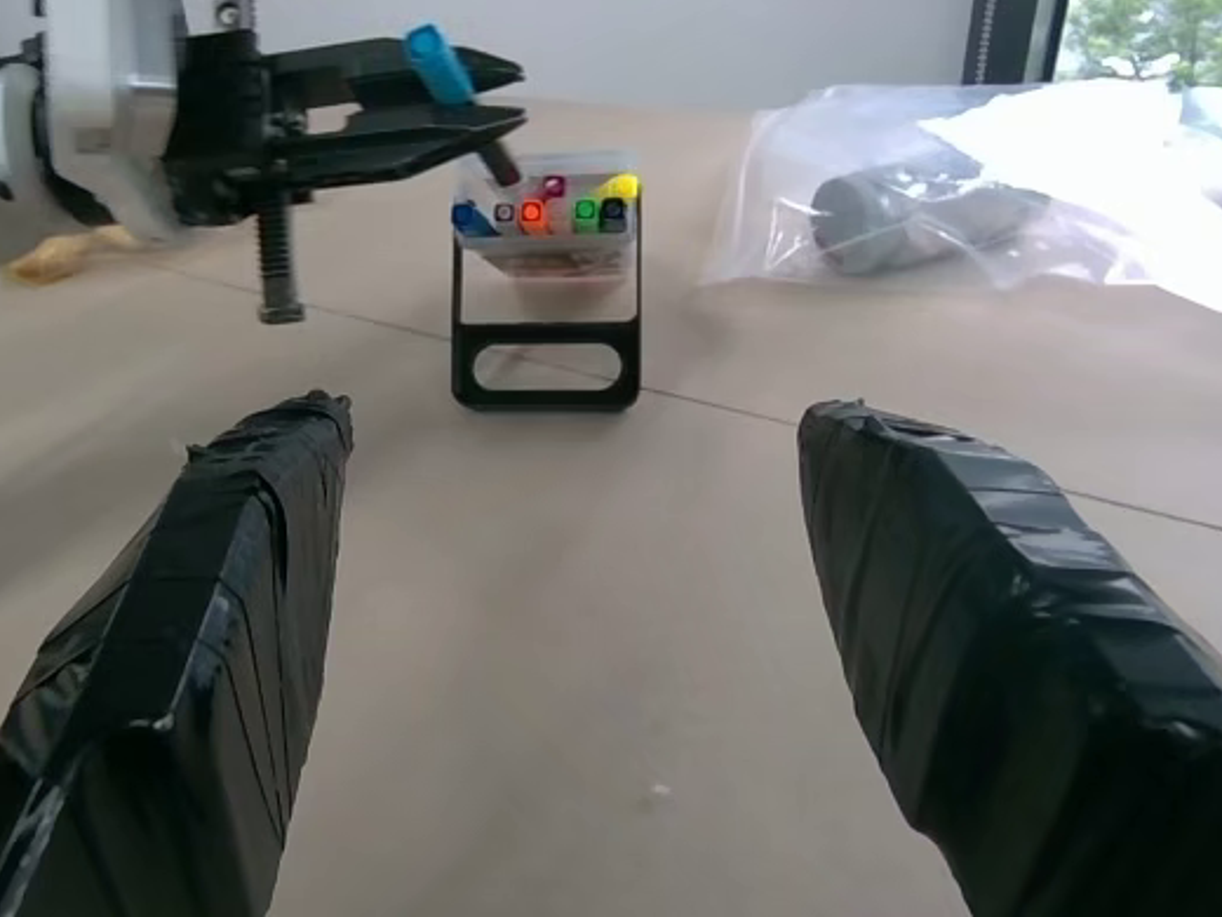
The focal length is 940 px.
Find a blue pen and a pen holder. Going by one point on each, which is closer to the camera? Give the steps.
Blue pen: at (435, 64), depth ≈ 27.2 cm
Pen holder: at (546, 259), depth ≈ 39.1 cm
Compare the depths: 27.2 < 39.1
Answer: blue pen
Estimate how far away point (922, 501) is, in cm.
7.4
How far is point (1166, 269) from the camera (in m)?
0.39
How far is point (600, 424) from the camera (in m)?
0.38
